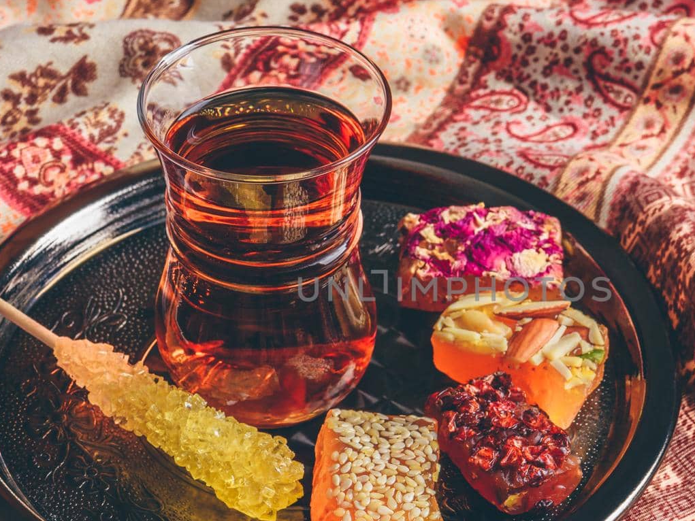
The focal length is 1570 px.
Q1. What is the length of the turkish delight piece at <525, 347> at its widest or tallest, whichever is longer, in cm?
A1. I'd put the turkish delight piece at <525, 347> at 4.6 cm.

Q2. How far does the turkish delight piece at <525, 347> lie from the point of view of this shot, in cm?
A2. About 41.9 cm.

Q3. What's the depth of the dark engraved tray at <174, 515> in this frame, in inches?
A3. 15.7 in, roughly.

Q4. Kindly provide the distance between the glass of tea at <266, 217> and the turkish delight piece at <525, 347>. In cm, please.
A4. 8.1 cm

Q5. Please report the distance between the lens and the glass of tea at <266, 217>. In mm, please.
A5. Looks like 384 mm.

